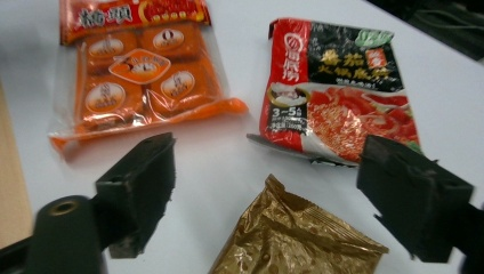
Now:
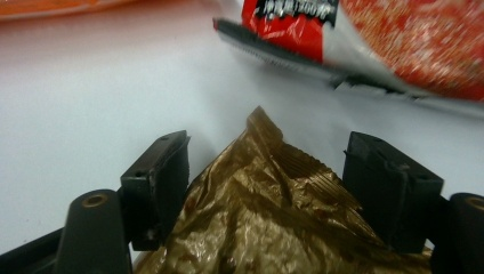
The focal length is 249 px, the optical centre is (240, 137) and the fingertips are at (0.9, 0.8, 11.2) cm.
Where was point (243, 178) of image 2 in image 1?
[267, 213]
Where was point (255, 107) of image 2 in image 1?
[268, 174]
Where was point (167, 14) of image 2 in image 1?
[211, 123]
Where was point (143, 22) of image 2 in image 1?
[198, 129]
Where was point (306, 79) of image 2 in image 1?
[295, 159]
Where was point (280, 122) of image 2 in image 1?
[283, 183]
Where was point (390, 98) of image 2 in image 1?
[338, 168]
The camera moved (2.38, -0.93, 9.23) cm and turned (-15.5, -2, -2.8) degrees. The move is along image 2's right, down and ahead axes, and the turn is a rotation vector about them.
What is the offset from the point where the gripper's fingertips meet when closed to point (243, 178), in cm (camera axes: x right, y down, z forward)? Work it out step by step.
In image 1: (267, 213)
Lens distortion: small
With the camera's turn undone = (267, 213) rotated by (15.5, 2, 2.8) degrees = (272, 145)
Disparity in y = 145 − 178 = -33 px
Pixels from centre = 145 − 137 = 8 px
Depth = (focal length × move down − pixels from centre × move ahead) / disparity = (249 × (-0.93) − 8 × 9.23) / (-33) = (-231.57 − 73.84) / (-33) = -305.41 / (-33) = 9.3 cm
Right of the camera = (x − centre x) × depth / focal length = (243 − 240) × 9.3 / 249 = 0.1 cm
Down from the camera = (y − centre y) × depth / focal length = (178 − 137) × 9.3 / 249 = 1.5 cm
Offset = (right, down, depth) − fingertips = (0.1, 1.5, 9.3) − (0.9, 0.8, 11.2) = (-0.8, 0.7, -1.9) cm
Between the fingers? yes
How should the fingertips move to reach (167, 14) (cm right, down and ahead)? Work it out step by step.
In image 1: (211, 123)
Lens distortion: small
With the camera's turn undone = (211, 123) rotated by (15.5, 2, 2.8) degrees = (221, 52)
Disparity in x = 221 − 167 = 54 px
Pixels from centre = 221 − 240 = -19 px
Depth = (focal length × move right − pixels from centre × move ahead) / disparity = (249 × 2.38 − (-19) × 9.23) / 54 = (592.62 − (-175.37)) / 54 = 767.99 / 54 = 14.2 cm
Right of the camera = (x − centre x) × depth / focal length = (167 − 240) × 14.2 / 249 = -4.2 cm
Down from the camera = (y − centre y) × depth / focal length = (14 − 137) × 14.2 / 249 = -7.0 cm
Offset = (right, down, depth) − fingertips = (-4.2, -7.0, 14.2) − (0.9, 0.8, 11.2) = (-5.1, -7.8, 3.0) cm
Between the fingers? no
